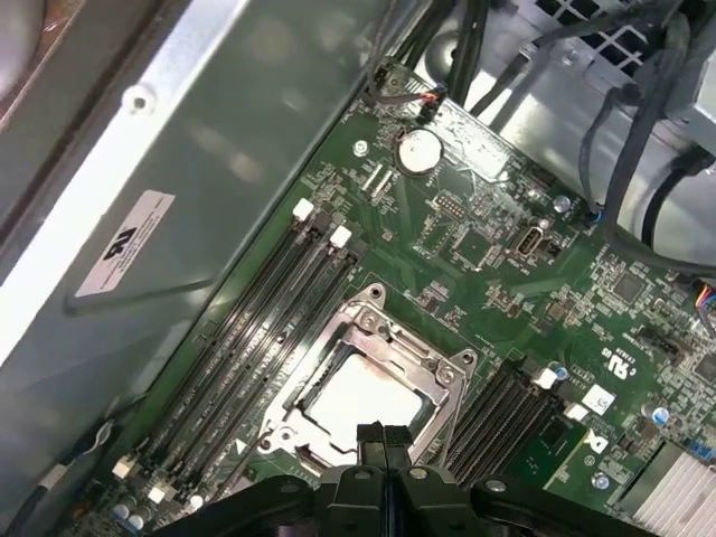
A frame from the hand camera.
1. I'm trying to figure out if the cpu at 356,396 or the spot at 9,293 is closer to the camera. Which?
The closer one is the spot at 9,293.
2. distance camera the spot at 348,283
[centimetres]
Approximately 21.9 cm.
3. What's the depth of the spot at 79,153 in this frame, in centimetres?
Close to 6.7 cm.
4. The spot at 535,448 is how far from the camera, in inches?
The spot at 535,448 sits about 8.4 in away.
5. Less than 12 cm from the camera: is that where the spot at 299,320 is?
No
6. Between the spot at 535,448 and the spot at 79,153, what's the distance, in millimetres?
220 mm or so.
